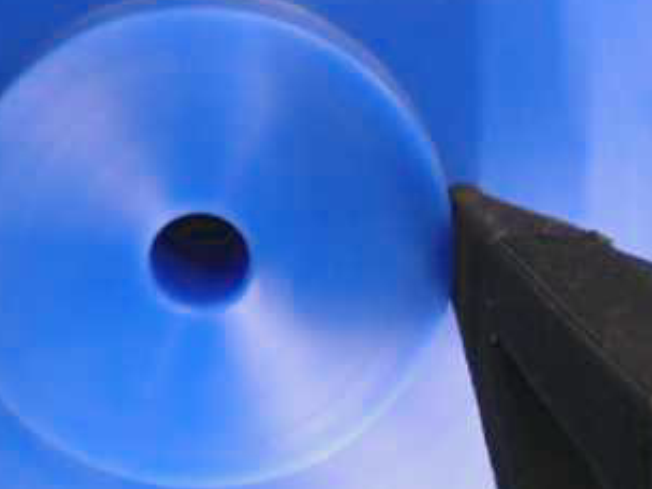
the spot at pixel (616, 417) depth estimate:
10.7 centimetres
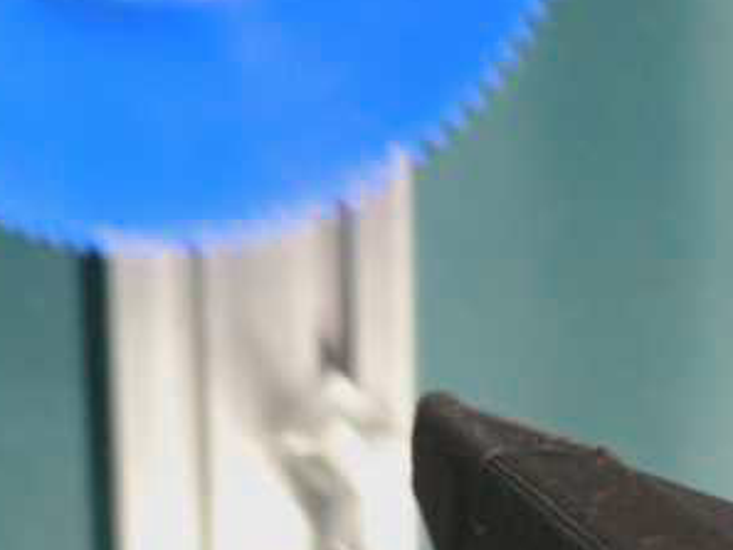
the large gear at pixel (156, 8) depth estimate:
29.2 centimetres
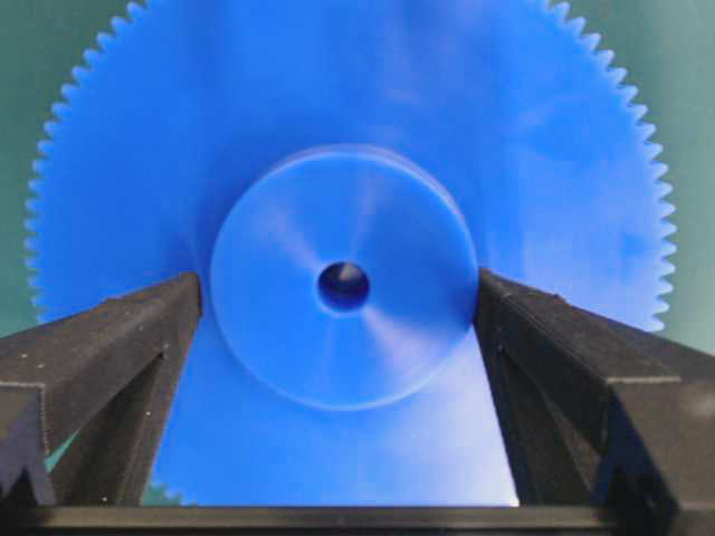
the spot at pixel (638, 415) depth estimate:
9.0 centimetres
